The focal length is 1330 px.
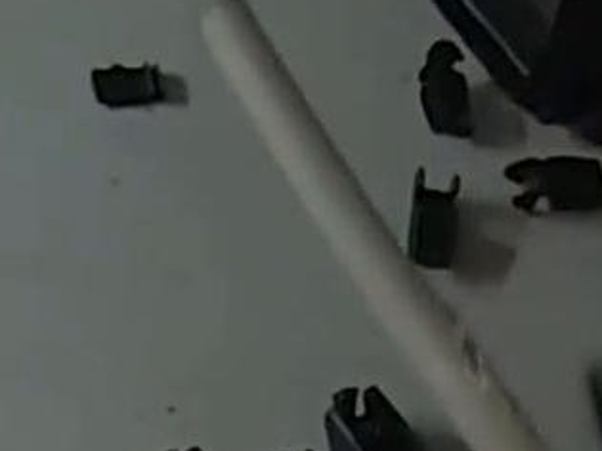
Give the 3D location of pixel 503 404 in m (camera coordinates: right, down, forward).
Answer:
(0.039, 0.035, 0.273)

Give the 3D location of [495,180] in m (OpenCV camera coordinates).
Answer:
(0.054, -0.013, 0.385)

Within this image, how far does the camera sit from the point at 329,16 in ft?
1.362

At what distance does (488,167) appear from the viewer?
15.24 inches

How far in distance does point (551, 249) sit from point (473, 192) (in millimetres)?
26

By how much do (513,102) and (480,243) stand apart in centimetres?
5.4

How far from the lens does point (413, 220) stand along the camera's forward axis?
373 mm

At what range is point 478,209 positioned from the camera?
38.1cm

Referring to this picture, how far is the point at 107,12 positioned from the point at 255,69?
12.4 cm

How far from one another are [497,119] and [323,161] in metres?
0.131

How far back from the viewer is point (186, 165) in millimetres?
371

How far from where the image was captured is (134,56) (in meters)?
0.388

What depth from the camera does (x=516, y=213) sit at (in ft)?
1.262

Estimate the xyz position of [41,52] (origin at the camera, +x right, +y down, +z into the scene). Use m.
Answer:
(-0.076, -0.051, 0.384)

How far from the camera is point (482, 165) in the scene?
0.387m

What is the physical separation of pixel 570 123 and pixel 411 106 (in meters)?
0.046

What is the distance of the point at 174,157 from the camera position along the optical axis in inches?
14.66
